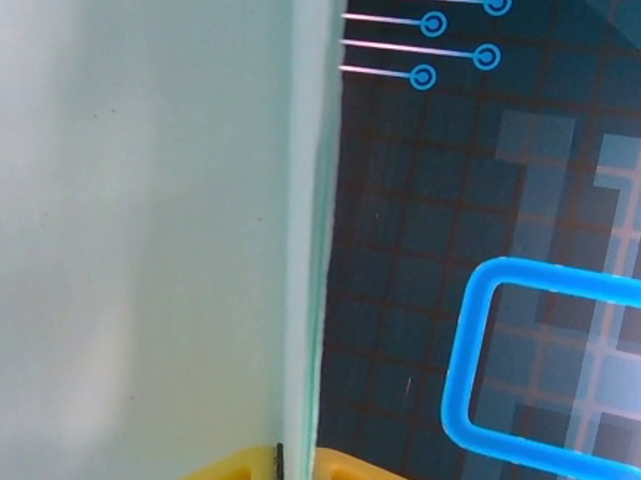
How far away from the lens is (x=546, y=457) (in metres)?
0.376

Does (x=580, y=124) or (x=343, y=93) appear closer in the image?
(x=580, y=124)

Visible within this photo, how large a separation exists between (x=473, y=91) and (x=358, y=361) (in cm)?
20.0

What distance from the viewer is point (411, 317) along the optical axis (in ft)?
1.301

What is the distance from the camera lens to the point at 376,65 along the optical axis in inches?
16.11

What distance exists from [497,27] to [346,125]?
11.8cm

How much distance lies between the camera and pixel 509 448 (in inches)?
14.99

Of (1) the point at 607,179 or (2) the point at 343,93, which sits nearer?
(1) the point at 607,179

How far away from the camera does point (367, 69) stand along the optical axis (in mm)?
410

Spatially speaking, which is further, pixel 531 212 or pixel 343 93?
pixel 343 93

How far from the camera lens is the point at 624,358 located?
0.371 metres

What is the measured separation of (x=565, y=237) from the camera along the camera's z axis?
0.381 meters

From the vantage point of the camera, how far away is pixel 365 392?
0.400 meters

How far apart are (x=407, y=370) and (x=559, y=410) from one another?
10.0 cm

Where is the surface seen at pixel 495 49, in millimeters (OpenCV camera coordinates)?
(116, -127, 395)

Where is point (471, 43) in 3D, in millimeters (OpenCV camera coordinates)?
(101, -132, 398)

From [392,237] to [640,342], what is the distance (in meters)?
0.169

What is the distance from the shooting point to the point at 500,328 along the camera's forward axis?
0.385 metres

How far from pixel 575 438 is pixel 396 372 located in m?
0.120

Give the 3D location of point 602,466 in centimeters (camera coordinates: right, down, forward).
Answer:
(18.0, 14.5, 37.0)

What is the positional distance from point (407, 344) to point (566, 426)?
114 millimetres
